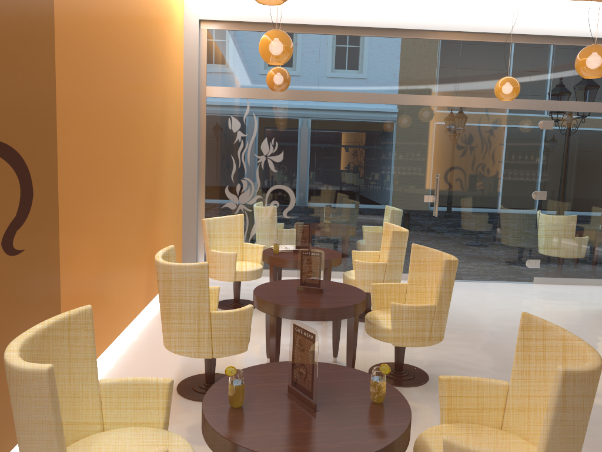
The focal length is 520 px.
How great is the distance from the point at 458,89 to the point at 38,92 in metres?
5.81

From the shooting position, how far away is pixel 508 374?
4.28 metres

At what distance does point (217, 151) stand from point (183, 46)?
1.46 meters

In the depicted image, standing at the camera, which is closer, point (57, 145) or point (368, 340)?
point (57, 145)

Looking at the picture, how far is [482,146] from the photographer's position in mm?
7399

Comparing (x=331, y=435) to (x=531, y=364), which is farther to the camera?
(x=531, y=364)

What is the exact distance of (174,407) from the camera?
11.5 feet

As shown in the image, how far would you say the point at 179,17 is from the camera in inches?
264

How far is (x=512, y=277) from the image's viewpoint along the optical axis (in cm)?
766

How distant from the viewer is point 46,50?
3.03 m

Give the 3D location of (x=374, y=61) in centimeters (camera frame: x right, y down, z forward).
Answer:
(101, -227, 720)

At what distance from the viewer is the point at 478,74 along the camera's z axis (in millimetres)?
7273

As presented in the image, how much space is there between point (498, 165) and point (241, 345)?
5307 mm

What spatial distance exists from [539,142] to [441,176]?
1472 millimetres

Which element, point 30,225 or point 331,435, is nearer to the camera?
point 331,435

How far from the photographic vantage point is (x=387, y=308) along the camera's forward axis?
4.42 meters

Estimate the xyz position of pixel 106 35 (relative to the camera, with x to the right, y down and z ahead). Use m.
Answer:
(-1.50, -1.47, 4.03)

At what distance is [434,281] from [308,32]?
432cm

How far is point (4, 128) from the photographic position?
2.60m

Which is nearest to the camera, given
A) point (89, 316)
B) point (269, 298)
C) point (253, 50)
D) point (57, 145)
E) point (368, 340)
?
point (89, 316)

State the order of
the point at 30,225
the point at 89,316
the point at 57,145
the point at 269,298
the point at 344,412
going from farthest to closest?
the point at 269,298, the point at 57,145, the point at 30,225, the point at 89,316, the point at 344,412

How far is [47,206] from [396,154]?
5.21 m

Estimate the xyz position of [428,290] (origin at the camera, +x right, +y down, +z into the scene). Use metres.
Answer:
(1.05, 0.53, 4.31)
